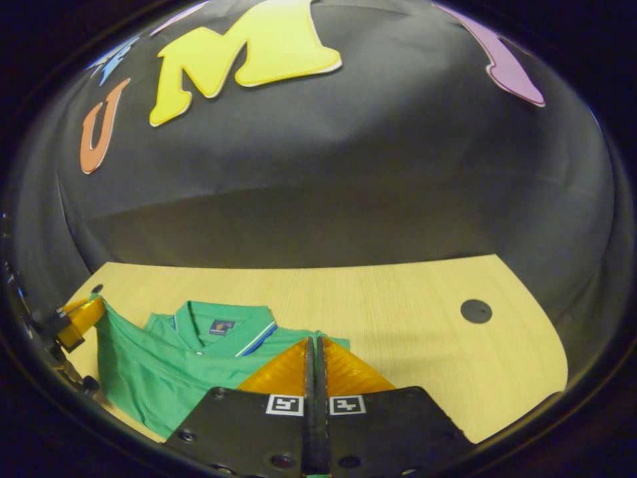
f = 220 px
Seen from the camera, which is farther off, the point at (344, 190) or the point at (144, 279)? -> The point at (144, 279)
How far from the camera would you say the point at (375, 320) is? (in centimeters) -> 25.5 cm
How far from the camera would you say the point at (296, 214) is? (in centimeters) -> 30.6 cm
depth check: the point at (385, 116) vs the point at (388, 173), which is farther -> The point at (388, 173)
